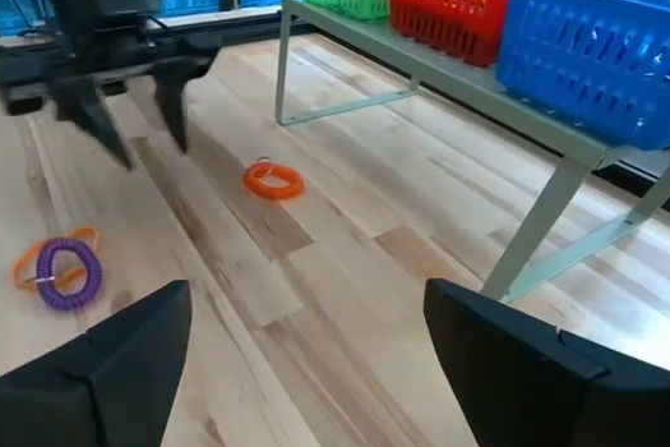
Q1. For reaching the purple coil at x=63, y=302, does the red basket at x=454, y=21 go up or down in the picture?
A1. down

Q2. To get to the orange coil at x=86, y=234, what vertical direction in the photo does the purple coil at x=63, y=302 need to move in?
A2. up

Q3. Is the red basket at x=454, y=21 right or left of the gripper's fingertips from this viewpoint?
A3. right

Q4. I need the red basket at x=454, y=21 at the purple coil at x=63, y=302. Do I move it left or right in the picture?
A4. left

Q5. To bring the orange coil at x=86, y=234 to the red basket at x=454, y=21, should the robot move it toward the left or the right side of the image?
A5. right

